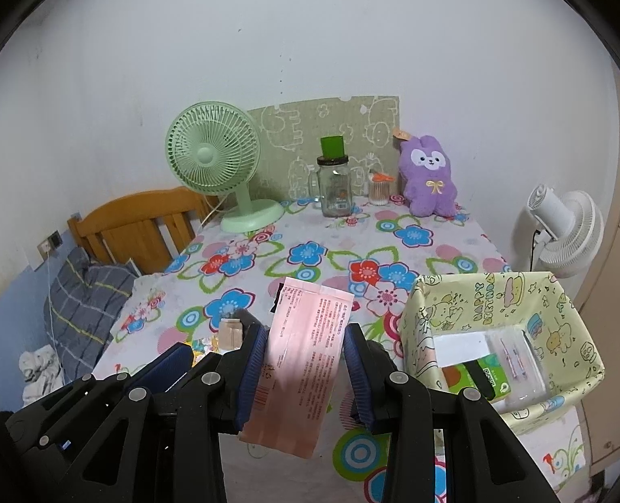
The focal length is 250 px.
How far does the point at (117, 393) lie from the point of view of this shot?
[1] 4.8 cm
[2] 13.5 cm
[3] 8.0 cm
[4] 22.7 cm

3

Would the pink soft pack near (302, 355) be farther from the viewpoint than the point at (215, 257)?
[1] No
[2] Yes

1

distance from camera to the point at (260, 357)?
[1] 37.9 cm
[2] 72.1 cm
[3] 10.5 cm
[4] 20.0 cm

3

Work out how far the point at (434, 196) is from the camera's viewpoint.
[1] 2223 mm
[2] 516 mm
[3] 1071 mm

2

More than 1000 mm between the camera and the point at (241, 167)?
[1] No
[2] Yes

1

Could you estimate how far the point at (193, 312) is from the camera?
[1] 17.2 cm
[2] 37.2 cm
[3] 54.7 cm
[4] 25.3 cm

2

